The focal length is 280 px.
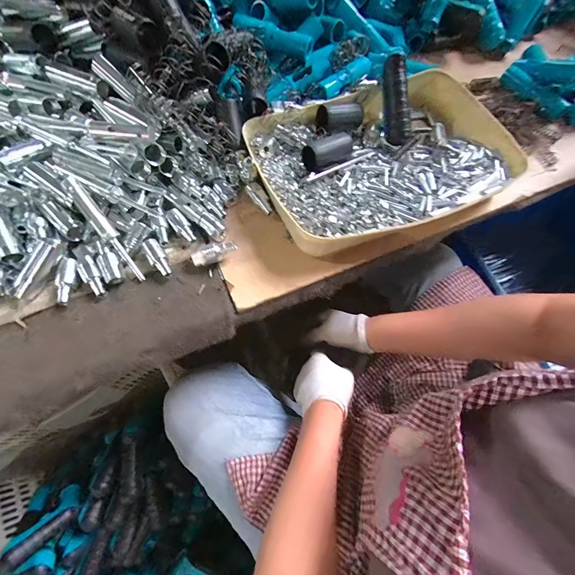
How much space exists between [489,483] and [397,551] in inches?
2.92

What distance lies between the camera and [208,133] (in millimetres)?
366

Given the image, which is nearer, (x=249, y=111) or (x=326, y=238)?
(x=326, y=238)

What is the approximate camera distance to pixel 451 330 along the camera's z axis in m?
0.360

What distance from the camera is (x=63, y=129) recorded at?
34.0 centimetres

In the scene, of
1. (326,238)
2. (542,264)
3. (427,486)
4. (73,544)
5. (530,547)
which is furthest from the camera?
(542,264)

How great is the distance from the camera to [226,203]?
37.3cm

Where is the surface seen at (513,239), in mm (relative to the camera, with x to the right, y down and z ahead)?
(531, -113, 664)

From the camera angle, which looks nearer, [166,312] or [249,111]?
[166,312]

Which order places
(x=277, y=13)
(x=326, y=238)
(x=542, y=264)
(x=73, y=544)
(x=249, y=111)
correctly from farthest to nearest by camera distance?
1. (x=542, y=264)
2. (x=73, y=544)
3. (x=277, y=13)
4. (x=249, y=111)
5. (x=326, y=238)

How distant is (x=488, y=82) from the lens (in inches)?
19.16

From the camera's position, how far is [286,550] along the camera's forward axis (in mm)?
243

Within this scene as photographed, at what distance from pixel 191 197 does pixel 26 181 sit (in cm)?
18.3

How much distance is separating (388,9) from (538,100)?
0.326 meters

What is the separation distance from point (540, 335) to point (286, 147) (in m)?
0.379

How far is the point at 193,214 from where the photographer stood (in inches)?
14.06

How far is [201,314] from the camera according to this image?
1.049 feet

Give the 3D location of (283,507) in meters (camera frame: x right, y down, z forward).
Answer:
(-0.004, 0.217, 0.278)

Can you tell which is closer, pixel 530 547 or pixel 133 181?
pixel 530 547

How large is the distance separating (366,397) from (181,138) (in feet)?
1.621

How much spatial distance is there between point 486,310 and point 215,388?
37.7 centimetres

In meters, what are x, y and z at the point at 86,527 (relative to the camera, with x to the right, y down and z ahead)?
(-0.349, 0.416, 0.490)

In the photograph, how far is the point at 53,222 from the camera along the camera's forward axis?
32.5cm
